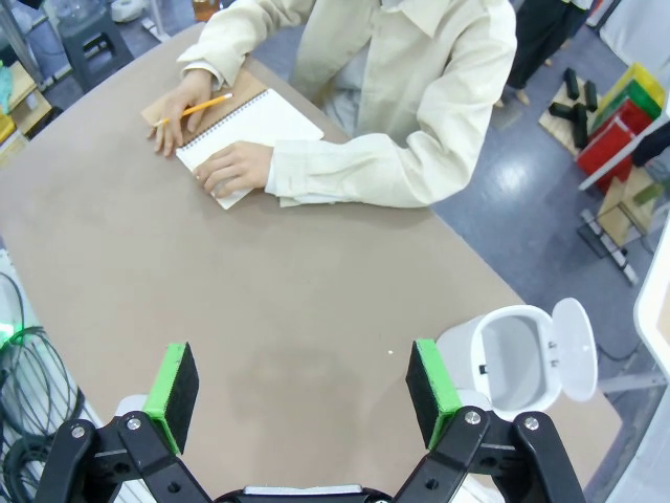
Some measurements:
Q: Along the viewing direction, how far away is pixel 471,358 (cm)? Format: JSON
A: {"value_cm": 39.5}
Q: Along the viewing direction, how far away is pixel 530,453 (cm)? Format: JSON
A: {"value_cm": 8.2}
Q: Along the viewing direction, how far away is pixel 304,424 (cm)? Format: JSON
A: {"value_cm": 47.9}
